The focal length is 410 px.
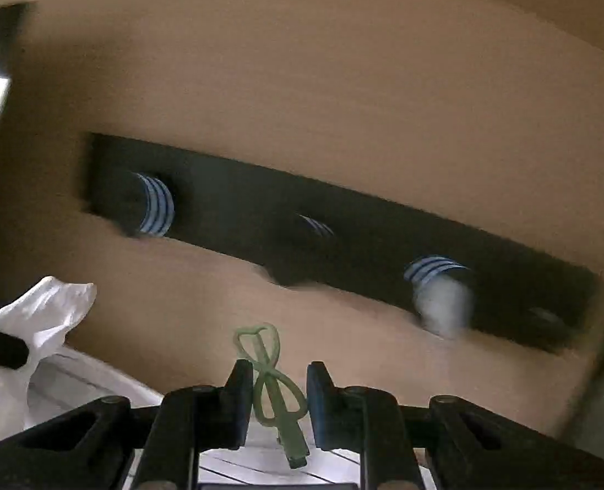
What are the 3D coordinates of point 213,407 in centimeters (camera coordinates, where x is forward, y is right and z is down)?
(8.9, -2.1, 3.8)

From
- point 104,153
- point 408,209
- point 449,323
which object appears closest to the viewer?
point 449,323

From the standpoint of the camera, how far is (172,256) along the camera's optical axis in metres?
0.38

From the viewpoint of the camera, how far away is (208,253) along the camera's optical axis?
36.9 centimetres

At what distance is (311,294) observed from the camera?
357 mm

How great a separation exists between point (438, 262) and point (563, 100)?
0.585ft

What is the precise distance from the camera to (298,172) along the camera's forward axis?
33.0 centimetres

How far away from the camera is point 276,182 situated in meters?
0.33

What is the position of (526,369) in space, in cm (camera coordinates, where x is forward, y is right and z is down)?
(32.9, 21.1, 11.2)

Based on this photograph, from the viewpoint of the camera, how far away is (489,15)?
277 millimetres

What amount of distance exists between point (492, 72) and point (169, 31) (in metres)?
0.28

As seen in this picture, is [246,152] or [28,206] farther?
[28,206]

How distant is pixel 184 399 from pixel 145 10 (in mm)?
384

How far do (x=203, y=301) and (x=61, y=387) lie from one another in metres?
0.19

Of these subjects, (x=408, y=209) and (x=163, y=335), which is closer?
(x=408, y=209)

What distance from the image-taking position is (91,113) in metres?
0.36

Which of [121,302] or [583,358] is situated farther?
[121,302]

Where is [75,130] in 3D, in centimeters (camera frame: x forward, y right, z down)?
(36.8, -23.1, -12.4)

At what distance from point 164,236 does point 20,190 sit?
0.695 ft

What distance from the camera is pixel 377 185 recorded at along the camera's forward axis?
320 mm

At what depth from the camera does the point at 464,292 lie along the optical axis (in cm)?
27.1

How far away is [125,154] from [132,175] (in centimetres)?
2.5

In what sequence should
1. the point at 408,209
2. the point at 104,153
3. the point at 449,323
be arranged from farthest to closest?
the point at 104,153
the point at 408,209
the point at 449,323
